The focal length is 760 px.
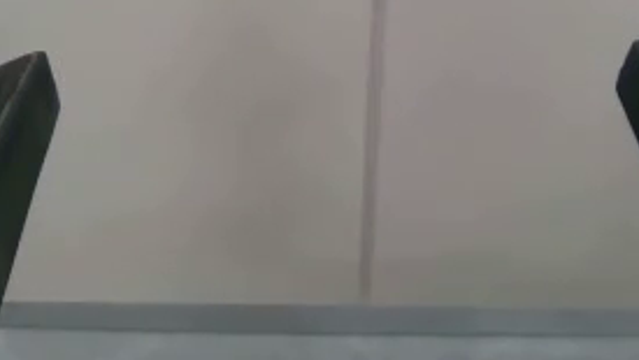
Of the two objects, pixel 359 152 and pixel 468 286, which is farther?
pixel 468 286

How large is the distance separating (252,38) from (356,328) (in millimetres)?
399

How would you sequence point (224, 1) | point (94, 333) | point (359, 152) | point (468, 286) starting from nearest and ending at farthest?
point (224, 1) < point (359, 152) < point (468, 286) < point (94, 333)

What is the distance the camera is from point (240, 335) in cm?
86.6

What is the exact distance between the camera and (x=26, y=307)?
0.835 meters

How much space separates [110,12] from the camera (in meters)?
0.560

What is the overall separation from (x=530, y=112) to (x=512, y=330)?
1.049 feet

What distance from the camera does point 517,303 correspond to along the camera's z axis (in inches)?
30.31

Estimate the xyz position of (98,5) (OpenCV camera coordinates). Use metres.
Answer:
(-0.165, -0.130, 0.556)

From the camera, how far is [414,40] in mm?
581

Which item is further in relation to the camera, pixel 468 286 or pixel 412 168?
pixel 468 286

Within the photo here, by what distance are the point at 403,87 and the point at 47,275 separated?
0.387 m

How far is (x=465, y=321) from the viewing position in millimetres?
840

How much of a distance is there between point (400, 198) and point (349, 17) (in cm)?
18.6

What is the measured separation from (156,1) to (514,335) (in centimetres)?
54.7

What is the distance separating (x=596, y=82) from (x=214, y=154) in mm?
314

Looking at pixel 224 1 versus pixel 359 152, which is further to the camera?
pixel 359 152

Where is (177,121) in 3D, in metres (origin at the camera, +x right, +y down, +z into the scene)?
(-0.116, -0.048, 0.623)

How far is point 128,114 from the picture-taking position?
619 millimetres

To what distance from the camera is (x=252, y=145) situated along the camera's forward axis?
0.640 m

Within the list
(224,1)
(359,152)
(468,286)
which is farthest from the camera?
(468,286)

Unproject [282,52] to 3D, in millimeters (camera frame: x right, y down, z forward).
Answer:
(-29, -99, 585)

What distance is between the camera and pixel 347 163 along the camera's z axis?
65.5 cm
